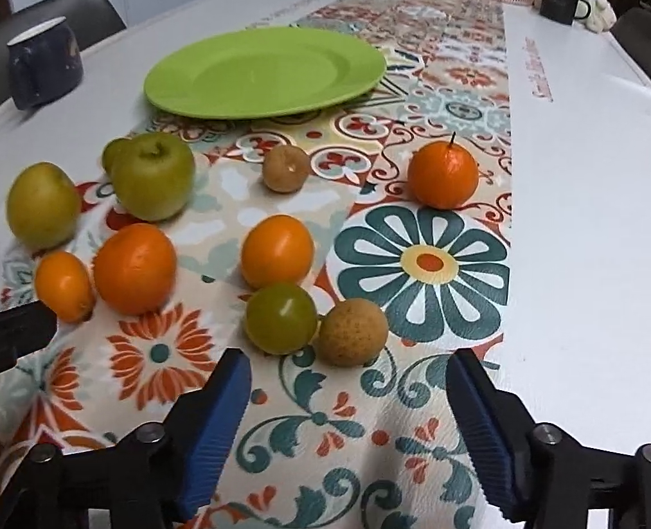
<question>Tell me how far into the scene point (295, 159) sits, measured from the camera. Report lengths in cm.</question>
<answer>21.5 centimetres</answer>
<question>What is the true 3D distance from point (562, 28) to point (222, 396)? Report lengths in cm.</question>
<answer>90.2 centimetres</answer>
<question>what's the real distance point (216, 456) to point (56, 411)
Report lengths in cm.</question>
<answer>11.0 centimetres</answer>
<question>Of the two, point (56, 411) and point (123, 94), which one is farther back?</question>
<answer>Point (123, 94)</answer>
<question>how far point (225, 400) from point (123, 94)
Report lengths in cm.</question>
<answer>36.4 centimetres</answer>
